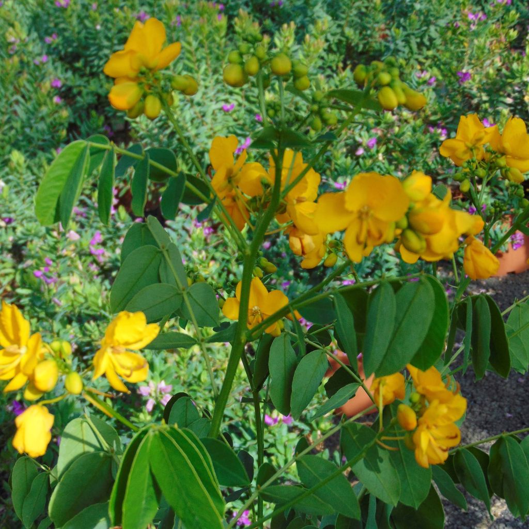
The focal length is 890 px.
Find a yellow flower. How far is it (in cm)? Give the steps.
Position in the image: (364, 213)
Edges: (326, 233), (403, 188)
Size in the image = √((403 − 326)² + (233 − 188)²) = 89 px
Real size ≈ 3.9 cm
Depth = focal length × real size ÷ size in the image = 890 × 3.9 ÷ 89 = 39.0 cm
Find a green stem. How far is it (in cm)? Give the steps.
Position in the image: (245, 301)
Edges: (213, 436), (281, 149)
Size in the image = √((281 − 213)² + (436 − 149)²) = 295 px
Real size ≈ 14.7 cm
Depth = focal length × real size ÷ size in the image = 890 × 14.7 ÷ 295 = 44.3 cm
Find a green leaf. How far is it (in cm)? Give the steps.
Position in the image: (408, 325)
Edges: (389, 374), (425, 280)
Size in the image = √((425 − 389)² + (374 − 280)²) = 101 px
Real size ≈ 4.5 cm
Depth = focal length × real size ÷ size in the image = 890 × 4.5 ÷ 101 = 39.7 cm
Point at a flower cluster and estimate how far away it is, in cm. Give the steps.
Position in the image: (424, 412)
Edges: (400, 373), (447, 456)
Size in the image = √((447 − 400)² + (456 − 373)²) = 95 px
Real size ≈ 4.6 cm
Depth = focal length × real size ÷ size in the image = 890 × 4.6 ÷ 95 = 43.1 cm
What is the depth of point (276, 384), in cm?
48.7
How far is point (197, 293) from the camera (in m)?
0.48
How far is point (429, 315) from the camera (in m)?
0.40
